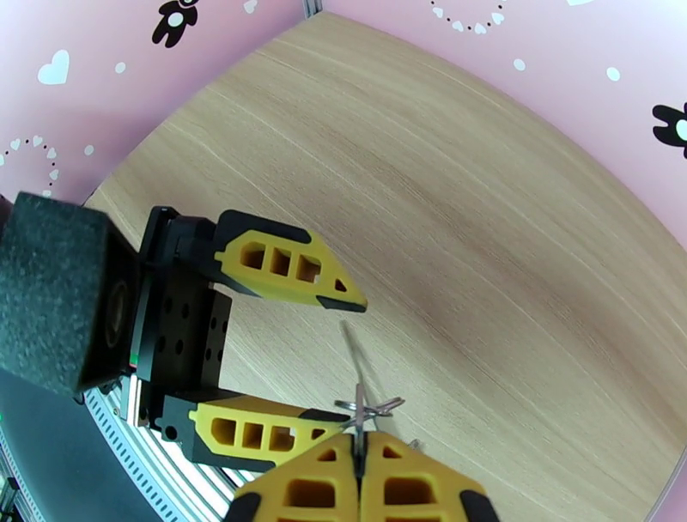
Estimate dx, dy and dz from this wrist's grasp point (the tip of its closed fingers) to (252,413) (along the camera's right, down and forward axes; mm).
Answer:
(-41, 5, 35)

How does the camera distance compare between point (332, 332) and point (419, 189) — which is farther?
point (419, 189)

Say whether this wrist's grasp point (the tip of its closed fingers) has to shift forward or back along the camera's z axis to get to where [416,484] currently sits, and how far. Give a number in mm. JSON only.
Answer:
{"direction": "back", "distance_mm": 19}

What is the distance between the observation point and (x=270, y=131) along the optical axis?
53.7cm

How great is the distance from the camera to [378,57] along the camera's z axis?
59.1 cm

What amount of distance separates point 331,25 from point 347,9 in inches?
2.47

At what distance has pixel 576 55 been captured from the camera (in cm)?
38.4

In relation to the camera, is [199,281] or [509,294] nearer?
[199,281]

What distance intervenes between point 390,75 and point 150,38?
1.544ft

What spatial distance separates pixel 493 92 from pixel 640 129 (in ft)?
0.903

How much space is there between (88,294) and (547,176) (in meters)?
0.568

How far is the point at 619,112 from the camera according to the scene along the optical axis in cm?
39.6

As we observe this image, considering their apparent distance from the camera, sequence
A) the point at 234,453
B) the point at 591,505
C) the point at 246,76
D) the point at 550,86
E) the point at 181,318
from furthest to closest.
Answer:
the point at 246,76, the point at 550,86, the point at 591,505, the point at 181,318, the point at 234,453

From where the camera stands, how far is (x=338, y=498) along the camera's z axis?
62 millimetres

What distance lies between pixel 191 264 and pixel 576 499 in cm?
50.4

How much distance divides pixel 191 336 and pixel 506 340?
365 mm

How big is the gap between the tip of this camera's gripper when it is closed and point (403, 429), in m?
0.322

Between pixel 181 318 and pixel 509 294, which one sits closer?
pixel 181 318

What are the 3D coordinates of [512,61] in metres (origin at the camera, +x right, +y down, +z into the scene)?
(0.266, -0.357, 0.490)

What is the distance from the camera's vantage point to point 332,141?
52.0 centimetres

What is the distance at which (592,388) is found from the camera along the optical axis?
0.374 m

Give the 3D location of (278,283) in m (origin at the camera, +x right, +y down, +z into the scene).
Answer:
(-0.030, 0.005, 0.138)

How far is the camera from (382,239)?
459mm

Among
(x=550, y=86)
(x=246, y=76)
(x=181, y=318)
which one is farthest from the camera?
(x=246, y=76)

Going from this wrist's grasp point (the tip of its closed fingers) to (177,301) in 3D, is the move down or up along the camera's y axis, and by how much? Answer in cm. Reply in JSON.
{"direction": "up", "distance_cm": 3.6}

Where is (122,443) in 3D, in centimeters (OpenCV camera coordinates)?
(-33.1, 24.4, 37.7)

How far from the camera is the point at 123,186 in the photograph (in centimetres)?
52.7
